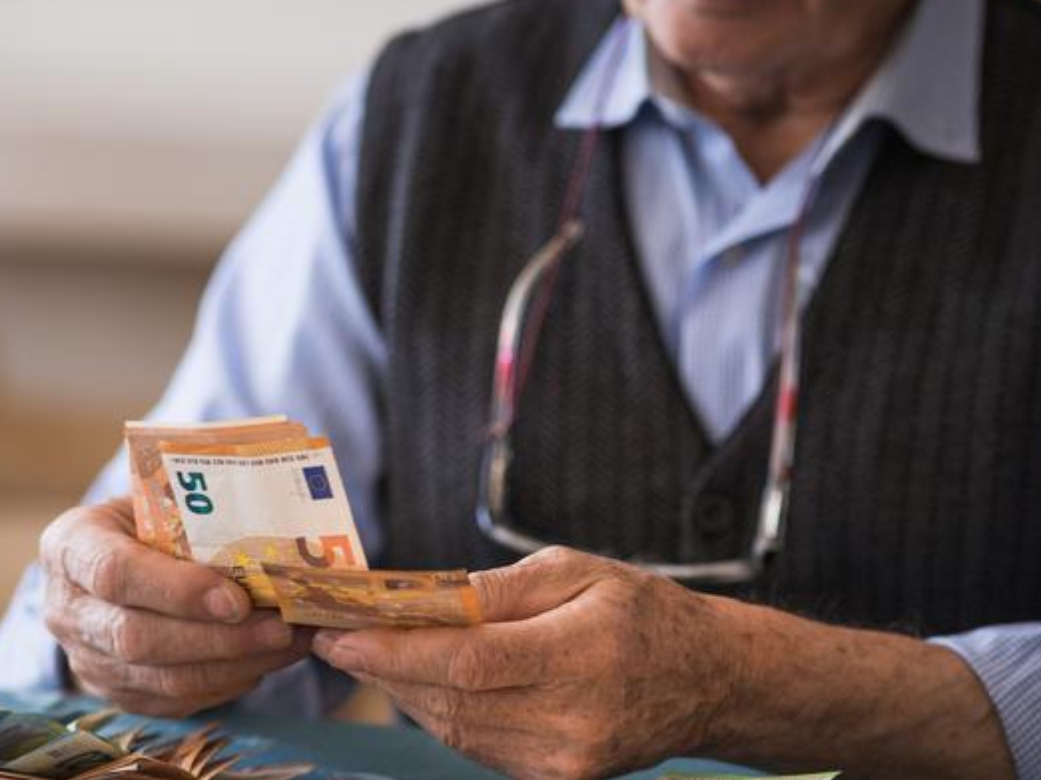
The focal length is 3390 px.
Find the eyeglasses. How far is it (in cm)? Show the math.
Position in the image: (521, 354)
Edges: (525, 266), (776, 553)
Apparent span = sqrt((776 - 525)^2 + (553 - 266)^2) = 381 px
Actual span ≈ 15.9 cm
Depth = focal length * actual span / apparent span = 3390 * 15.9 / 381 = 141.5 cm
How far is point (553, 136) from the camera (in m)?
1.444
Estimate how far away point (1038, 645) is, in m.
1.212
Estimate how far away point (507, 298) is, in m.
1.419
